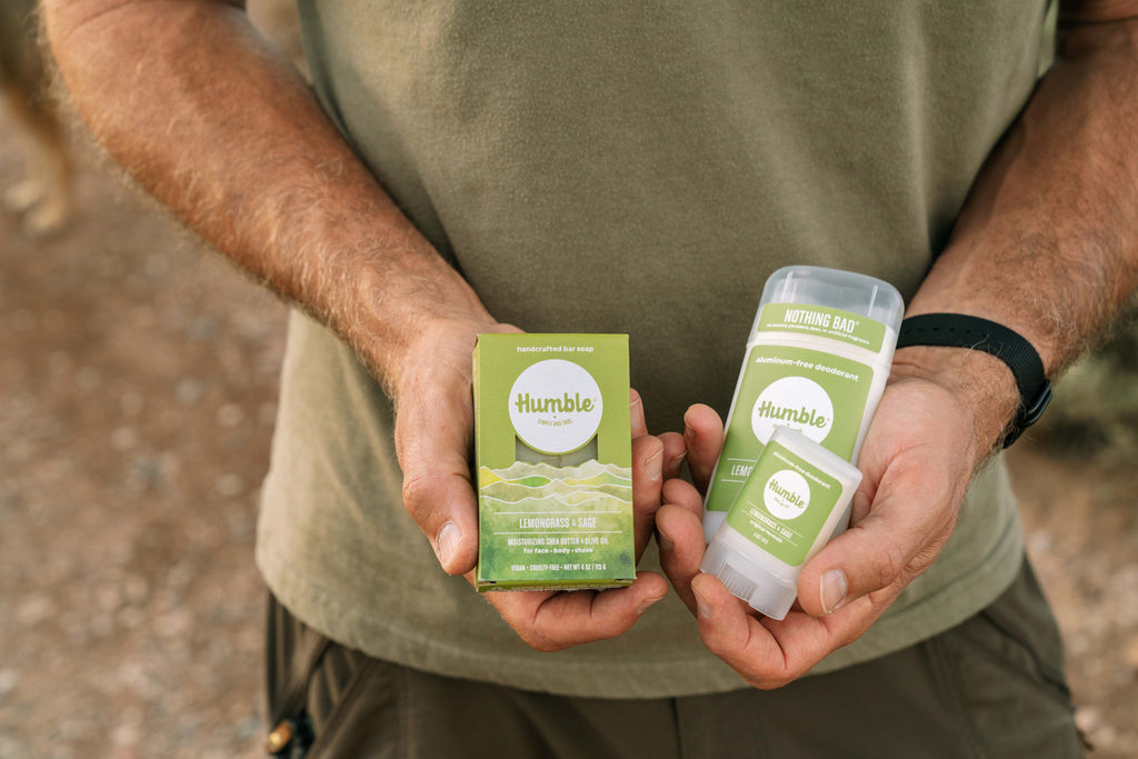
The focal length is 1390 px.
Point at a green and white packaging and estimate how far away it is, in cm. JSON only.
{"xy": [808, 371], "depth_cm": 54.2}
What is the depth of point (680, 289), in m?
0.591
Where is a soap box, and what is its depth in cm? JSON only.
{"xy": [553, 462], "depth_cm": 52.7}
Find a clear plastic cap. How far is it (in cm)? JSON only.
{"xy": [836, 292], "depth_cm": 56.3}
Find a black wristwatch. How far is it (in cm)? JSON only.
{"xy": [994, 346], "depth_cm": 57.7}
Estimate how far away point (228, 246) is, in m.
0.612
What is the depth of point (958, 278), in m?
0.606
